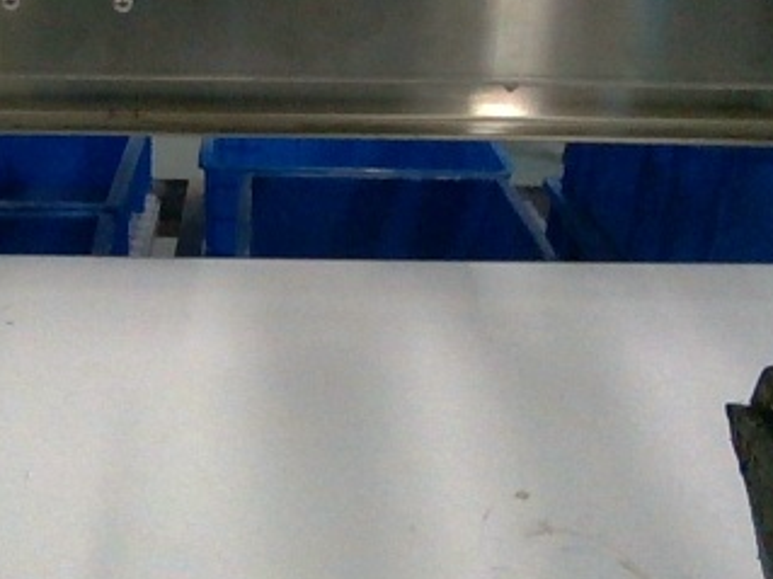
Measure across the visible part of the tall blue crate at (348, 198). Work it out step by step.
True span ≈ 40.0 cm
Opposite edges: (206, 196), (521, 201)
Span in pixels = √((521 − 206)² + (201 − 196)²) = 315 px
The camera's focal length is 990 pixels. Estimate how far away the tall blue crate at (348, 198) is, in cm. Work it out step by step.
Depth = focal length × true span ÷ span in pixels = 990 × 40.0 ÷ 315 = 125.7 cm
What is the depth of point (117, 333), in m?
0.53
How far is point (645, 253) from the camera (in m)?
0.94
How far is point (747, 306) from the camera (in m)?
0.56
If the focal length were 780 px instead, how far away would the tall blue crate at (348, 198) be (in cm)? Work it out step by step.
Depth = focal length × true span ÷ span in pixels = 780 × 40.0 ÷ 315 = 99.0 cm
